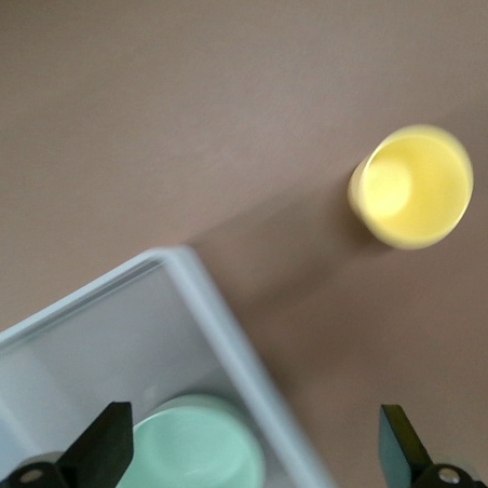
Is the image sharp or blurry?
Blurry
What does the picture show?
A robot gripper's view of a brown surface with a yellow cup and a pale plastic bin holding a green, round container.
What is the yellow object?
A cup
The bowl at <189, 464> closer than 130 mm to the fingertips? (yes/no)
No.
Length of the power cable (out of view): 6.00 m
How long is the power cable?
The power cable is 6.00 m long.
